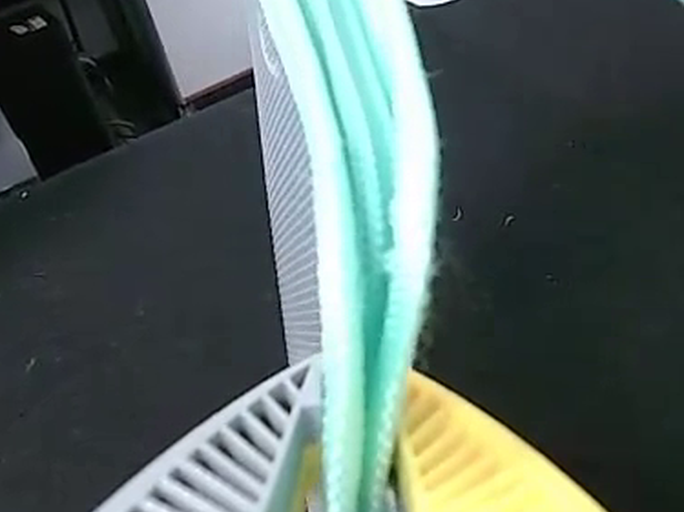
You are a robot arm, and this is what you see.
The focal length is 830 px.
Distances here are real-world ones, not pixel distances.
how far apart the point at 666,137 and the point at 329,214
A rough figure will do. Approx. 32 cm
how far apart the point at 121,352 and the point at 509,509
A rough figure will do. Approx. 30 cm
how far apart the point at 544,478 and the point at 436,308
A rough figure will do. Approx. 25 cm
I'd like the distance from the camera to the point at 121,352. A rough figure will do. Approx. 36 cm
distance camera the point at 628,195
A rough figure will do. Approx. 37 cm
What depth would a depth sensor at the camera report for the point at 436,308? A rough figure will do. Approx. 35 cm
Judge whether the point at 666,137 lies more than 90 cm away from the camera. No
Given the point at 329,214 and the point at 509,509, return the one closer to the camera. The point at 509,509
